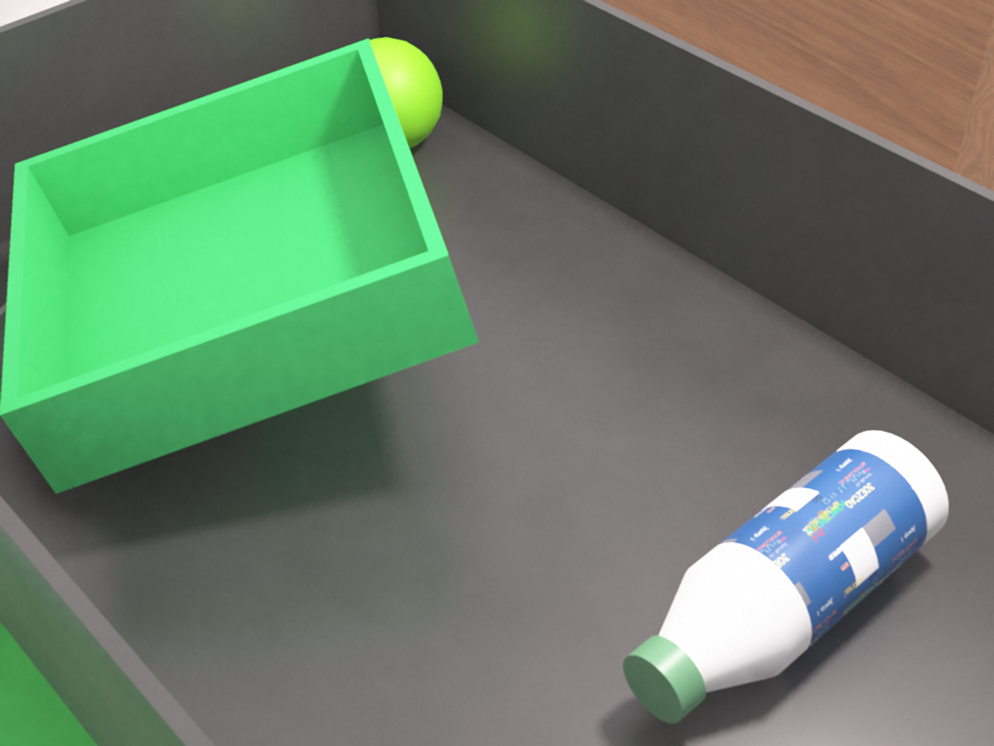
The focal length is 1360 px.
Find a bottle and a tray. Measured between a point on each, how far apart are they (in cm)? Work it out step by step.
Bottle: at (790, 574), depth: about 51.4 cm
Tray: at (214, 256), depth: about 65.2 cm
Offset across the image: about 28.0 cm
Depth offset = 65.2 - 51.4 = 13.8 cm
Straight-line distance = sqrt(offset across the image^2 + depth offset^2) = sqrt(28.0^2 + 13.8^2) = 31.2 cm
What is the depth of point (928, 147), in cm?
170.6
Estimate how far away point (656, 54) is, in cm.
68.5
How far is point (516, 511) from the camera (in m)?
0.605
